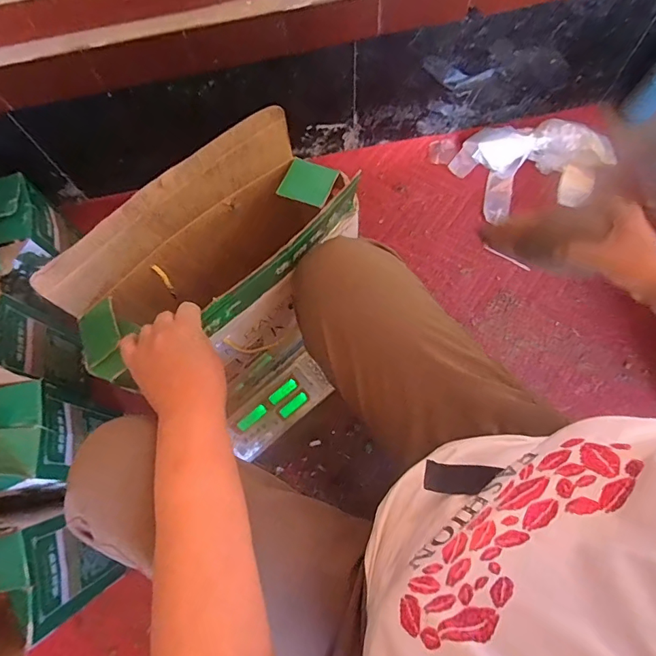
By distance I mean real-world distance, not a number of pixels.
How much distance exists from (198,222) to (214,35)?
307 mm

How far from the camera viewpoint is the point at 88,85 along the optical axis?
0.705 m

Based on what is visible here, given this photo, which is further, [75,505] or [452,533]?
[75,505]

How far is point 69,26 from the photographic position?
61.8cm

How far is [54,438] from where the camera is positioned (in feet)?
2.020

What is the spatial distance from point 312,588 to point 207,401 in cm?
18.5

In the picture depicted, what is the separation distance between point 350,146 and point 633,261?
0.675m

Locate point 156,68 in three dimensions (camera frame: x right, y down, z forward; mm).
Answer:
(-269, -407, 700)

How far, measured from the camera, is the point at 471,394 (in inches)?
17.81

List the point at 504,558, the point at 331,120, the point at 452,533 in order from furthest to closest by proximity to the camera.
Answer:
1. the point at 331,120
2. the point at 452,533
3. the point at 504,558

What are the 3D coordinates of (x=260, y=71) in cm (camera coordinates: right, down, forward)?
(-11.5, -43.6, 76.0)

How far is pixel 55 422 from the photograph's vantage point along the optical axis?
2.099 feet

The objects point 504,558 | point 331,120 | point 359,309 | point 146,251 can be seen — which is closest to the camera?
point 504,558

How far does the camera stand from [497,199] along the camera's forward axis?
0.969 meters

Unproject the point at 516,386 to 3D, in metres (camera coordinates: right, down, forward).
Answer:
(0.198, 0.061, 0.470)

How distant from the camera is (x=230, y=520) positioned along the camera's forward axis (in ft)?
1.102

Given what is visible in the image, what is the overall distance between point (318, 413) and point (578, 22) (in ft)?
2.817

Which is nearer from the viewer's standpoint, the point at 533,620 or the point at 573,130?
the point at 533,620

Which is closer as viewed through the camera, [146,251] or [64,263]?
[64,263]

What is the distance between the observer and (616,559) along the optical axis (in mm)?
229

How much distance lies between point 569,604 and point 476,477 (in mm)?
142

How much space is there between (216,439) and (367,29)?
66.7 cm

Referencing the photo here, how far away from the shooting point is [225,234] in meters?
0.659
